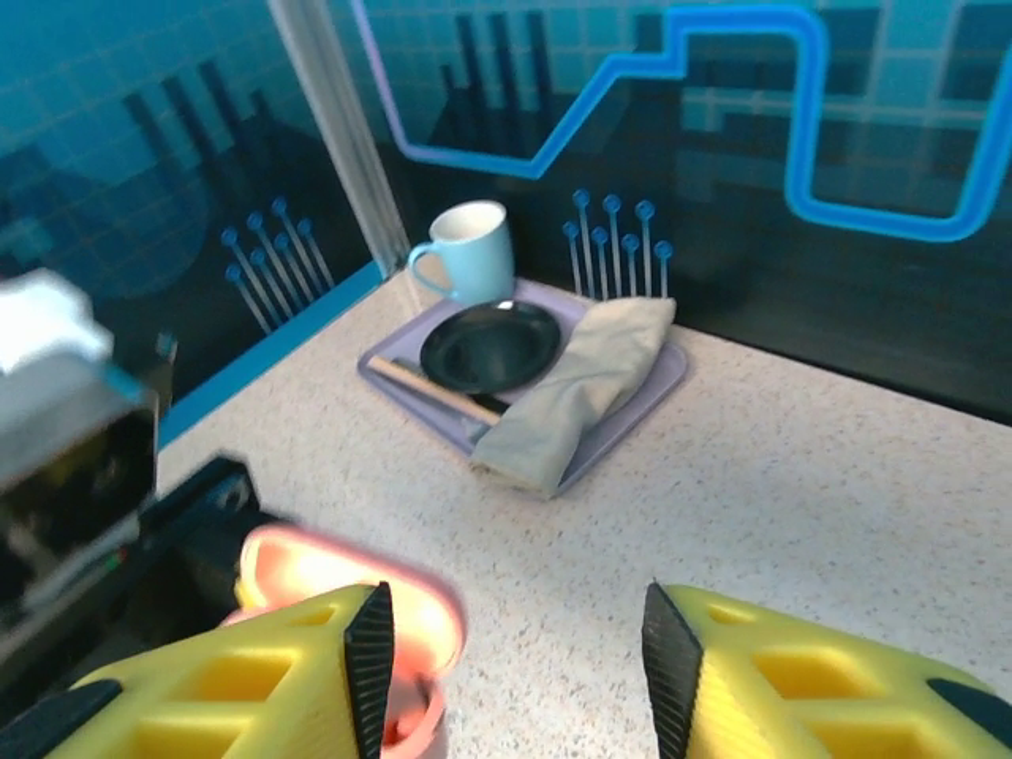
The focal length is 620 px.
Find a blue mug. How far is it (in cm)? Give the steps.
Pixel: (472, 245)
Opposite edges: (452, 209), (468, 304)
Size in the image = sqrt((468 - 452)^2 + (304 - 209)^2) = 96 px
True size: about 10.8 cm
Depth = focal length * true size / size in the image = 620 * 10.8 / 96 = 69.8 cm
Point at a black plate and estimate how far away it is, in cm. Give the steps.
Pixel: (494, 347)
Opposite edges: (422, 358), (559, 338)
Size in the image = sqrt((559 - 422)^2 + (358 - 338)^2) = 138 px
True size: about 14.5 cm
Depth = focal length * true size / size in the image = 620 * 14.5 / 138 = 65.1 cm
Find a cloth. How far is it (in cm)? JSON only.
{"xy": [606, 362], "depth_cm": 57.3}
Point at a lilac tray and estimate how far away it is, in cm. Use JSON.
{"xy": [405, 340], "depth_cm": 71.1}
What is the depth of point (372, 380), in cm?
67.7
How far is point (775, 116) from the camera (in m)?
0.457
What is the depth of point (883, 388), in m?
0.532
